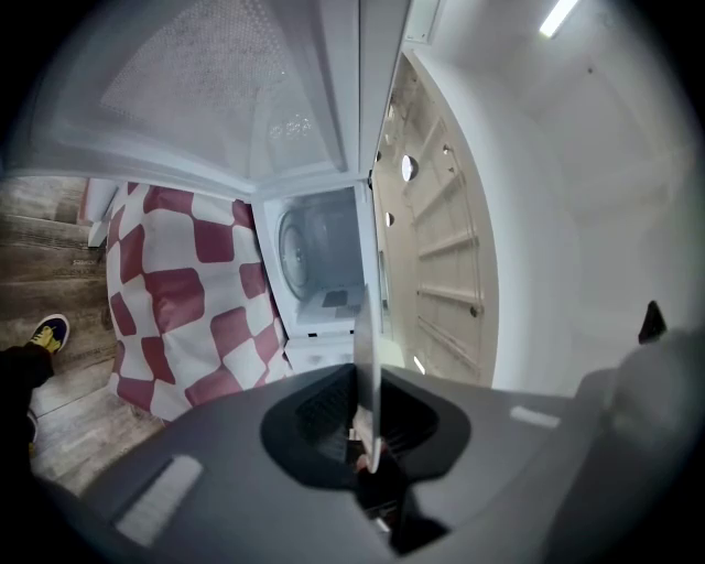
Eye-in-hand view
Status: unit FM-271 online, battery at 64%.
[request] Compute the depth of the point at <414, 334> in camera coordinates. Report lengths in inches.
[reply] The depth is 221.3 in.
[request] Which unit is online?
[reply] The unit online is FM-271.
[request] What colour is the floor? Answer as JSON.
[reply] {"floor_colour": "greyish brown"}
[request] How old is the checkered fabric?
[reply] Can't tell from the photo.
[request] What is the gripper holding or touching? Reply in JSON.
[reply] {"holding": "a thin, flat, pale object seen edge-on"}
